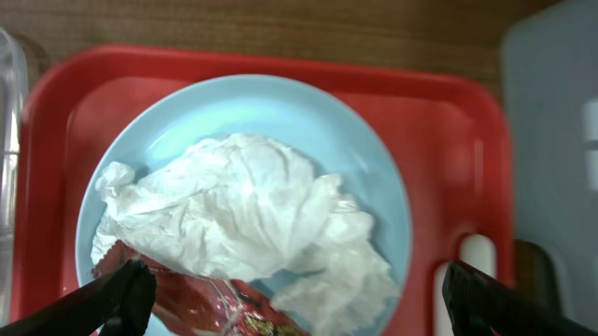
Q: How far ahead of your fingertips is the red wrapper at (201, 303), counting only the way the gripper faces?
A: 43 mm
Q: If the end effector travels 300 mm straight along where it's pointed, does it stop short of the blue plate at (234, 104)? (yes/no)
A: no
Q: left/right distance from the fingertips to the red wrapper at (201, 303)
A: left by 52 mm
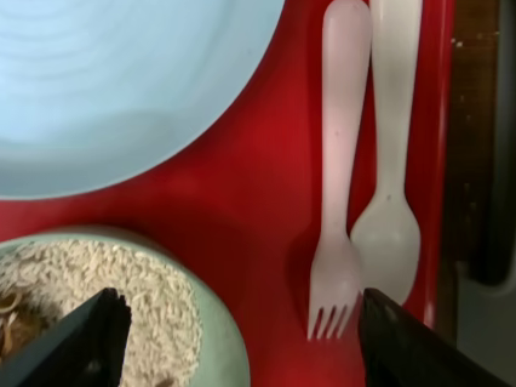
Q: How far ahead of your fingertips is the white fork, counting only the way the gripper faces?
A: 85 mm
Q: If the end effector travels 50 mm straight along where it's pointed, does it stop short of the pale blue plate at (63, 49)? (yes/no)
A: yes
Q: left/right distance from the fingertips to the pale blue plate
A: left by 67 mm
